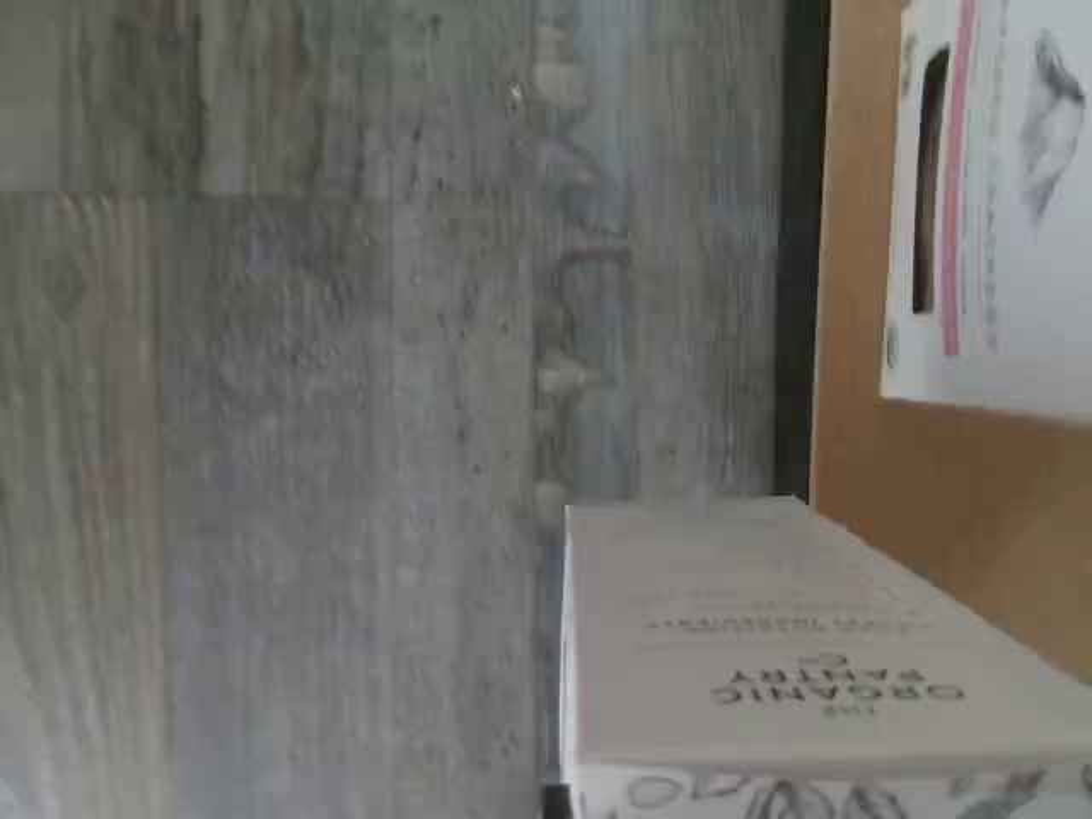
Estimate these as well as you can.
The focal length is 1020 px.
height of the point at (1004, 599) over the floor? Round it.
about 3 inches
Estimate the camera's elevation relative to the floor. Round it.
about 16 inches
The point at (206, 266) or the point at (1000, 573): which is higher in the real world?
the point at (1000, 573)
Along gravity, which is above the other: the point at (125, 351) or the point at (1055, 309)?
the point at (1055, 309)
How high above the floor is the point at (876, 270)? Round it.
about 3 inches
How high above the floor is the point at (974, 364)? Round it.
about 6 inches
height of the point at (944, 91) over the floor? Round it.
about 5 inches
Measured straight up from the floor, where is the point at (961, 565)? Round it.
about 3 inches
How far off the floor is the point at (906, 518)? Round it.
about 3 inches
